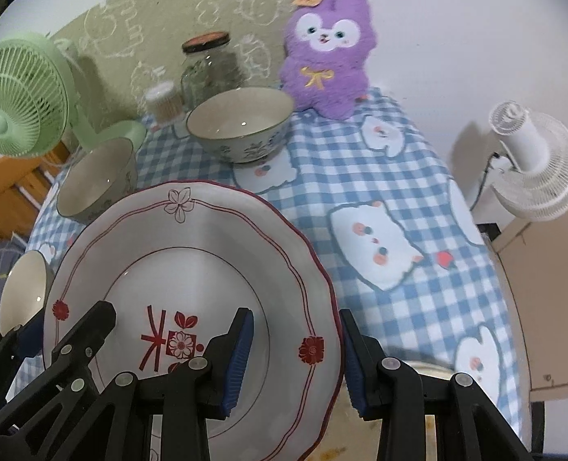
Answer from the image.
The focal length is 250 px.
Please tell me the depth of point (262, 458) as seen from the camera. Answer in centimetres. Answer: It's roughly 7cm from the lens.
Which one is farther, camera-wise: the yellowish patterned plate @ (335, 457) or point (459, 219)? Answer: Farther: point (459, 219)
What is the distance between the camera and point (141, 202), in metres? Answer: About 0.13m from the camera.
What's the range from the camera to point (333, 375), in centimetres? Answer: Depth: 9cm.
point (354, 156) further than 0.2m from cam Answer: Yes
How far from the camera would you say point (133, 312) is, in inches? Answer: Point (133, 312) sits about 5in away.
